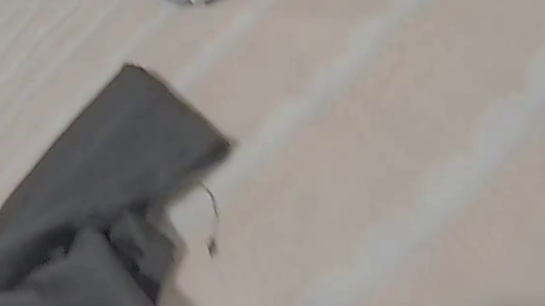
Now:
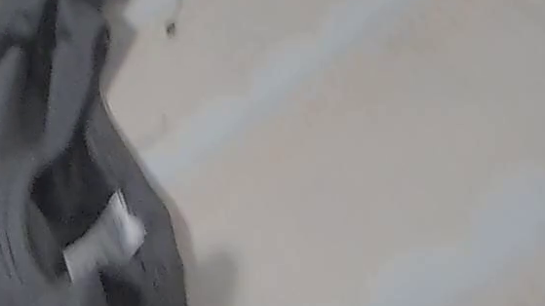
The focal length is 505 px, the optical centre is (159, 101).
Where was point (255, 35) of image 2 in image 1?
[295, 261]
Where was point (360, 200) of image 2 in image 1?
out of view
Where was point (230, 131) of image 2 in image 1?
out of view
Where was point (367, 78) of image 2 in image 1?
out of view
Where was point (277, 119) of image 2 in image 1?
out of view
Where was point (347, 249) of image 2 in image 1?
out of view
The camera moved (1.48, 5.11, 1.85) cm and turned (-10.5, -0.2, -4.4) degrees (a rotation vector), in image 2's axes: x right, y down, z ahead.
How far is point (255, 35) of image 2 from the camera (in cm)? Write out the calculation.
Match in image 1: (295, 261)
Lens distortion: too large to triangulate
Depth: about 16.6 cm
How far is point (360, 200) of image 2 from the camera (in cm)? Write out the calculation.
Match in image 1: out of view, so can't triangulate
Depth: about 11.8 cm
